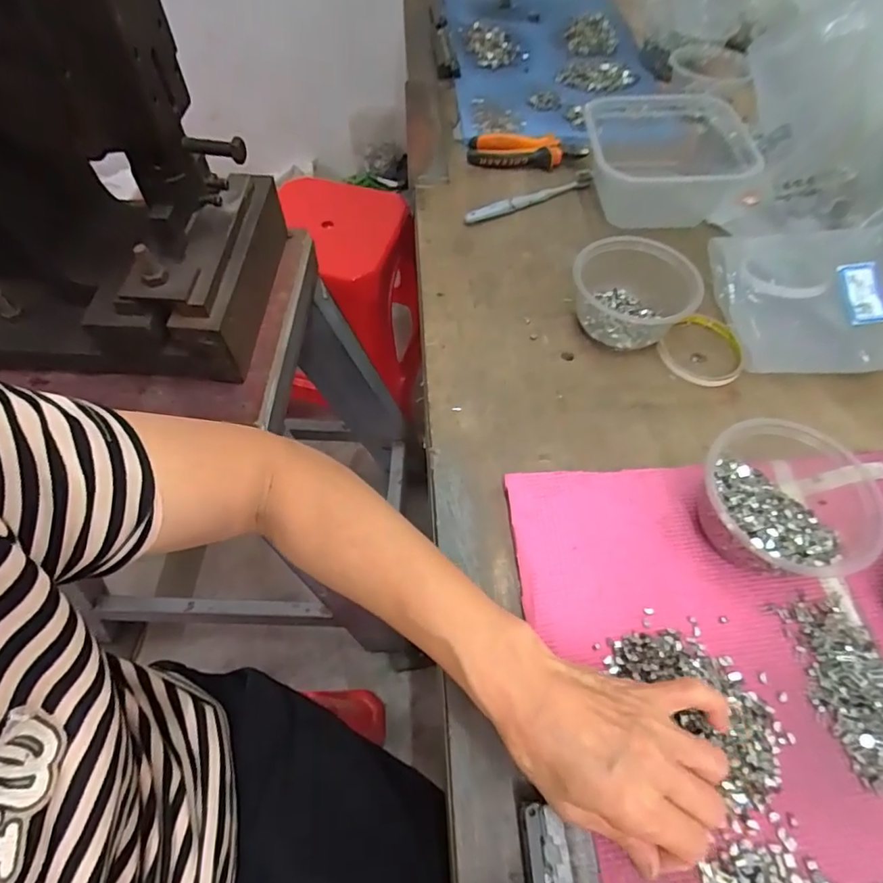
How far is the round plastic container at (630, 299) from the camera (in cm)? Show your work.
Edge pixels: (574, 292), (704, 292)
True size parallel to the image plane ≈ 12.8 cm
Apparent size = 704 - 574 = 130 px
Focal length ≈ 520 px
Depth = focal length * true size / apparent size = 520 * 12.8 / 130 = 51.2 cm
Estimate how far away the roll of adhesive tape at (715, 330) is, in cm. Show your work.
Edge pixels: (656, 350), (742, 351)
True size parallel to the image plane ≈ 8.4 cm
Apparent size = sqrt((742 - 656)^2 + (351 - 350)^2) = 86 px
Depth = focal length * true size / apparent size = 520 * 8.4 / 86 = 50.8 cm
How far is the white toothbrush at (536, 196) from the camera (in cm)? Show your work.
Edge pixels: (463, 222), (592, 176)
True size parallel to the image plane ≈ 16.7 cm
Apparent size = sqrt((592 - 463)^2 + (222 - 176)^2) = 137 px
Depth = focal length * true size / apparent size = 520 * 16.7 / 137 = 63.4 cm
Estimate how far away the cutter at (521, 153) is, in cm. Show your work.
Edge pixels: (468, 149), (588, 154)
True size parallel to the image plane ≈ 15.7 cm
Apparent size = sqrt((588 - 468)^2 + (154 - 149)^2) = 120 px
Depth = focal length * true size / apparent size = 520 * 15.7 / 120 = 68.0 cm
